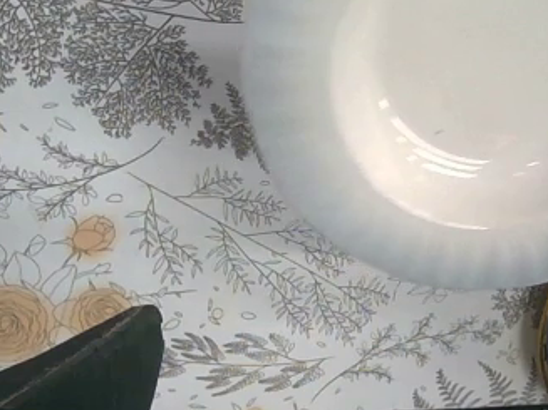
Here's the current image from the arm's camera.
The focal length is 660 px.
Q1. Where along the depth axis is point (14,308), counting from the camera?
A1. 31.6 centimeters

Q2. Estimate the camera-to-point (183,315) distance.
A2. 33.9 centimeters

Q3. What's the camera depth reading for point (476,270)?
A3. 24.8 centimeters

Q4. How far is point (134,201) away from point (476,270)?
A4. 16.2 centimeters

